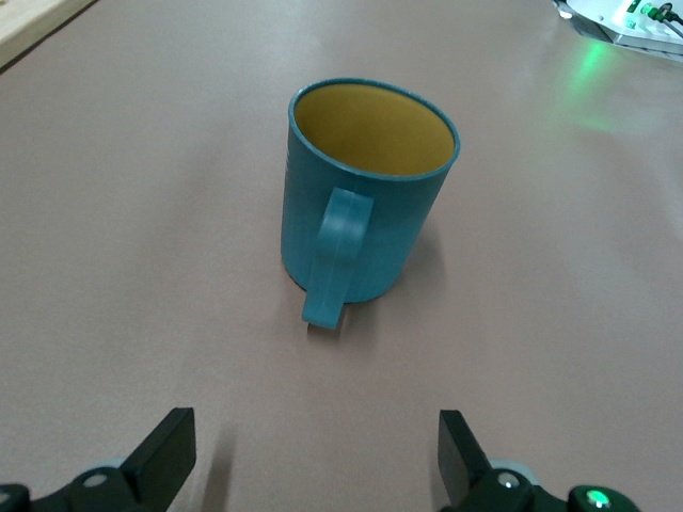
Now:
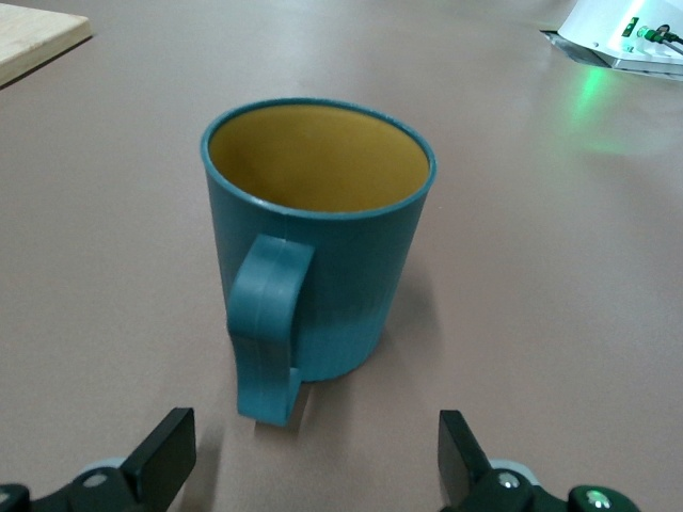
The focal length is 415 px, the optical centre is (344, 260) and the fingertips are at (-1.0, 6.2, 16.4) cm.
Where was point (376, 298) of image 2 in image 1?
[404, 242]
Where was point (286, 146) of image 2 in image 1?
[338, 117]
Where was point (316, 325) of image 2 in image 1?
[362, 259]
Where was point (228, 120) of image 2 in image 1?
[304, 95]
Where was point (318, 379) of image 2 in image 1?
[353, 301]
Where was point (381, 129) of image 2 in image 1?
[416, 109]
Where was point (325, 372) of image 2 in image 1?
[359, 297]
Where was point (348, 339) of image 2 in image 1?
[379, 273]
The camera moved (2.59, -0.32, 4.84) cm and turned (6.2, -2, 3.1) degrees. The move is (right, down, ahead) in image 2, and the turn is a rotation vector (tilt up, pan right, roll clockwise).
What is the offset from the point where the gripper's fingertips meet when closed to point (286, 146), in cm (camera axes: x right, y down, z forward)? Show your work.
Same point in image 1: (338, 117)
Lens distortion: small
Without the rotation = (338, 117) rotated by (-6.2, 2, -3.1) degrees = (346, 166)
Shift in x = 346 - 286 = 60 px
Pixels from centre = 346 - 344 = 2 px
Depth = (focal length * move right - pixels from centre * move ahead) / shift = (415 * 2.59 - 2 * 4.84) / 60 = (1074.85 - 9.68) / 60 = 1065.17 / 60 = 17.8 cm
Right of the camera = (x - centre x) * depth / focal length = (286 - 344) * 17.8 / 415 = -2.5 cm
Down from the camera = (y - centre y) * depth / focal length = (146 - 260) * 17.8 / 415 = -4.9 cm
From the fingertips = (right, down, depth) - fingertips = (-2.5, -4.9, 17.8) - (-1.0, 6.2, 16.4) = (-1.5, -11.1, 1.4) cm
If I closed now, would that point be between the fingertips? no
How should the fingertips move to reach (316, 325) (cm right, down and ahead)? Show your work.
Same point in image 1: (362, 259)
Lens distortion: small
Without the rotation = (362, 259) rotated by (-6.2, 2, -3.1) degrees = (378, 303)
Shift in x = 378 - 316 = 62 px
Pixels from centre = 378 - 344 = 34 px
Depth = (focal length * move right - pixels from centre * move ahead) / shift = (415 * 2.59 - 34 * 4.84) / 62 = (1074.85 - 164.56) / 62 = 910.29 / 62 = 14.7 cm
Right of the camera = (x - centre x) * depth / focal length = (316 - 344) * 14.7 / 415 = -1.0 cm
Down from the camera = (y - centre y) * depth / focal length = (325 - 260) * 14.7 / 415 = 2.3 cm
From the fingertips = (right, down, depth) - fingertips = (-1.0, 2.3, 14.7) - (-1.0, 6.2, 16.4) = (0.0, -3.9, -1.7) cm
If I closed now, would that point be between the fingertips? no
